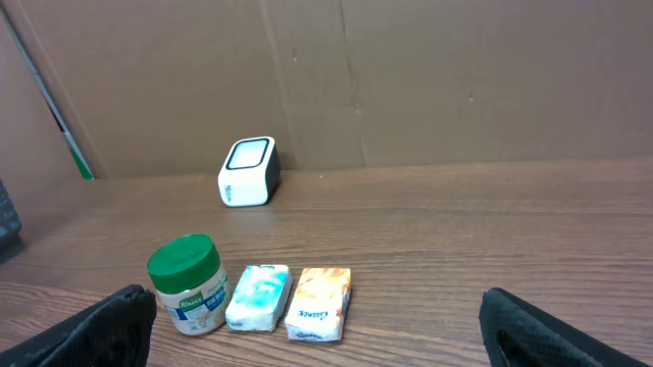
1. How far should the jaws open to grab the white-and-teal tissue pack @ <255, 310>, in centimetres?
5.5
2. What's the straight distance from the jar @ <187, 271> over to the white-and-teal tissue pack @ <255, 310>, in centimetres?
7.5
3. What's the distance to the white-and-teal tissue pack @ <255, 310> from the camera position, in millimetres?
323
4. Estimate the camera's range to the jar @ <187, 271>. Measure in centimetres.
30.6
